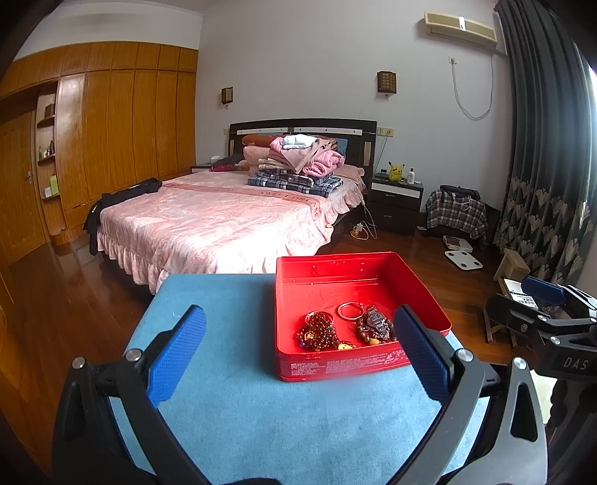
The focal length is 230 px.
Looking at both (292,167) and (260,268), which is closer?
(260,268)

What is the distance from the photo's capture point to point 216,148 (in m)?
3.066

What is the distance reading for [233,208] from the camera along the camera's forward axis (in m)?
1.066

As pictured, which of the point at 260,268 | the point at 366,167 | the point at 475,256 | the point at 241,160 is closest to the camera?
the point at 260,268

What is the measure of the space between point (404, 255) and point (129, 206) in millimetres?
1994

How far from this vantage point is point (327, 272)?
0.457 m

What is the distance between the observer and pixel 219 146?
9.969 ft

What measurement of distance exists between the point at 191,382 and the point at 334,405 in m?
0.192

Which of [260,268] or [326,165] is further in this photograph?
[326,165]

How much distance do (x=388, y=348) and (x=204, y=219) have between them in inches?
34.69

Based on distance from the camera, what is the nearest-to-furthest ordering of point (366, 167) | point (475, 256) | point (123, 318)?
point (123, 318)
point (475, 256)
point (366, 167)

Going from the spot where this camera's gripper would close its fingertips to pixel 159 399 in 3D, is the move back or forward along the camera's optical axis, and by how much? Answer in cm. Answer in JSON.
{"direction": "back", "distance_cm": 7.5}

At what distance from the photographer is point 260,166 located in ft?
4.907

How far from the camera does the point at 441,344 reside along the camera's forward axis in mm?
71

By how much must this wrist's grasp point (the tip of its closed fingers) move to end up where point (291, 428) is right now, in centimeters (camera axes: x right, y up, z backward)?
(-1.0, -17.8, -7.3)

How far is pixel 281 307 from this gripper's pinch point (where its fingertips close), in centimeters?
28.1

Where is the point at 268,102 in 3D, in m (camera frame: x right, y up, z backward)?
(-0.396, 1.774, -2.452)

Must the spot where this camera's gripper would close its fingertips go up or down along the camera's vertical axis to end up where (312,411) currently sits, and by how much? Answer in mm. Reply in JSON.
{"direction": "down", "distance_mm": 168}

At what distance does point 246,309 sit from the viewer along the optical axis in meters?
0.396

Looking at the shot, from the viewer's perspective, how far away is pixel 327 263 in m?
0.448

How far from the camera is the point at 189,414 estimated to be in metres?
0.202

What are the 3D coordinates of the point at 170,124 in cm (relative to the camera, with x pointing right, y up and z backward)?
(-194.3, 180.0, -268.9)

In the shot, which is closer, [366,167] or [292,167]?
[292,167]

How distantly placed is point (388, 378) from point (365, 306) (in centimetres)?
15.7

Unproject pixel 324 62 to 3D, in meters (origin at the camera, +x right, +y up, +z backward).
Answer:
(0.267, 2.051, -1.962)

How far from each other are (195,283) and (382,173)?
2.181 m

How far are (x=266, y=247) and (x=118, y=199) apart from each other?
1.279 metres
